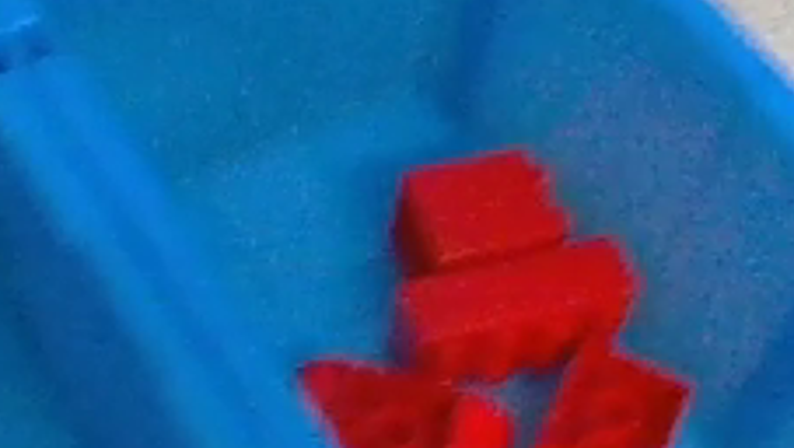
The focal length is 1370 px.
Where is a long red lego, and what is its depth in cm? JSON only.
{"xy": [505, 316], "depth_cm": 36.2}
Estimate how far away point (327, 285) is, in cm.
40.2
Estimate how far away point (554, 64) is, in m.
0.368
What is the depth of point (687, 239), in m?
0.348
